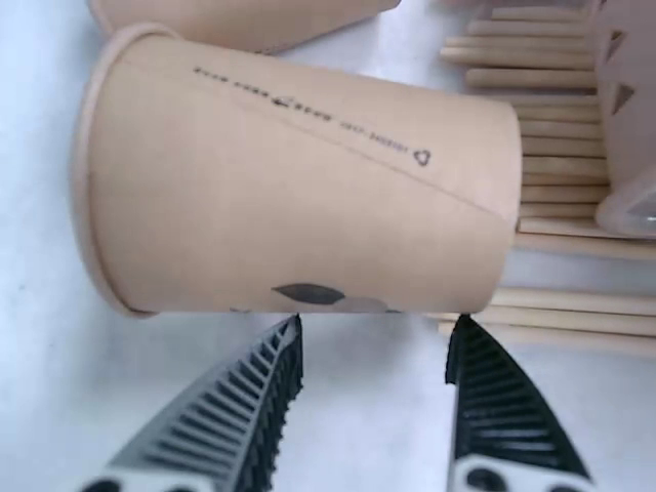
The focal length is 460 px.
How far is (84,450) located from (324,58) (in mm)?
158

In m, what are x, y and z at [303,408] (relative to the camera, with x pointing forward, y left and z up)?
(0.143, 0.007, -0.050)

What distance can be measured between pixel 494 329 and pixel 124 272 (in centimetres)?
10.3

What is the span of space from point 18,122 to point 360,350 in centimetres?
16.5

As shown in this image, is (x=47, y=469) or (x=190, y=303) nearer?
(x=190, y=303)

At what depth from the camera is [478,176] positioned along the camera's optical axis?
0.090m

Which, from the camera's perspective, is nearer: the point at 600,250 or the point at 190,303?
the point at 190,303

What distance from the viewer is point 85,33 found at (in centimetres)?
19.4

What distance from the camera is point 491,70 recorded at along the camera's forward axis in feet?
0.506

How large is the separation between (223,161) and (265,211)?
12 millimetres

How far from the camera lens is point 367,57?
16.9 cm

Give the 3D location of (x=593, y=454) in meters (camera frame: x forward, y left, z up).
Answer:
(0.128, -0.074, -0.057)

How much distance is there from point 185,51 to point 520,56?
0.113 m

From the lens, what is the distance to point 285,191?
0.089 metres

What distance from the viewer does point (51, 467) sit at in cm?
15.1

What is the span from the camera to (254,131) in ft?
0.292

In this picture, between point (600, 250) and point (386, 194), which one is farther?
point (600, 250)

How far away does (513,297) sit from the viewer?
0.457ft

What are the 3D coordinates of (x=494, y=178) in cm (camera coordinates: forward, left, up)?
(9.0, -3.3, 1.3)

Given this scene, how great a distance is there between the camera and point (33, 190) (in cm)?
18.0

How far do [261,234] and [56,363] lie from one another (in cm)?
11.4
